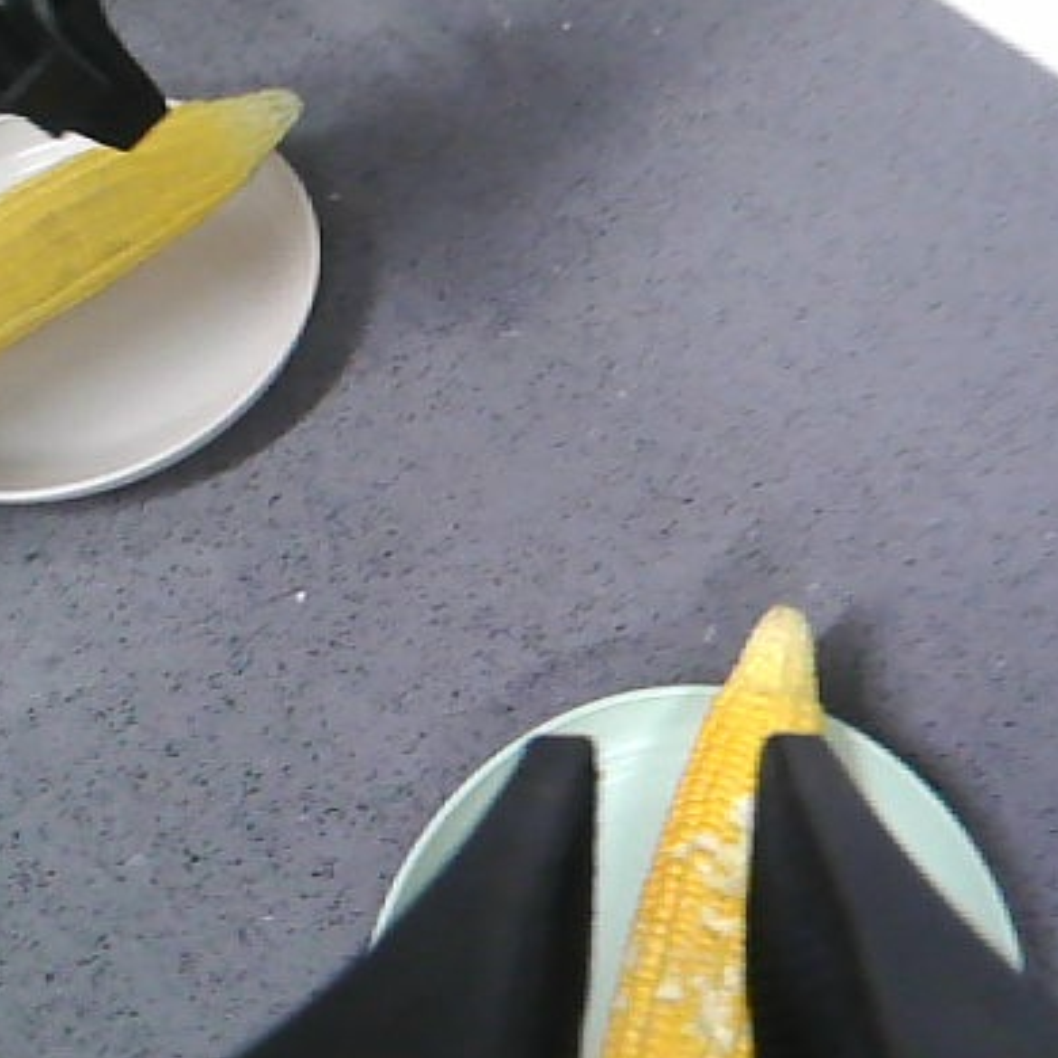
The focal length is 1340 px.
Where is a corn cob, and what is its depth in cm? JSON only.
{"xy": [33, 253], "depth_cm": 51.2}
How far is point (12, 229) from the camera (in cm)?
50.9
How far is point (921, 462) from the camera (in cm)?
50.7
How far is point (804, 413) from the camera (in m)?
0.52
